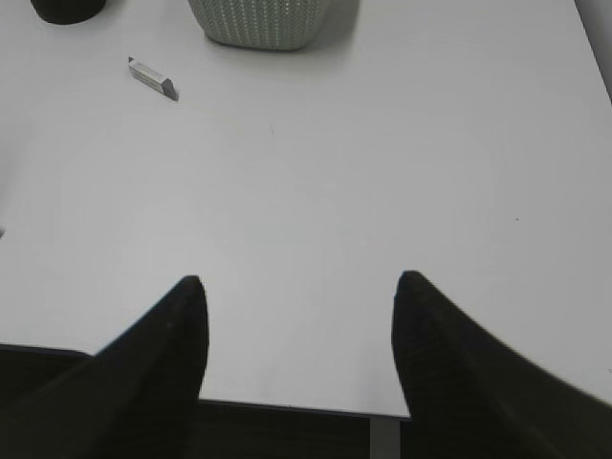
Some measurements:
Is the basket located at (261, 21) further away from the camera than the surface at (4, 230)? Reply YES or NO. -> YES.
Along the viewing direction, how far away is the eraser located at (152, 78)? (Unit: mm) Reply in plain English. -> It's roughly 439 millimeters from the lens.
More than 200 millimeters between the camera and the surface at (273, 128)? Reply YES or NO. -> YES.
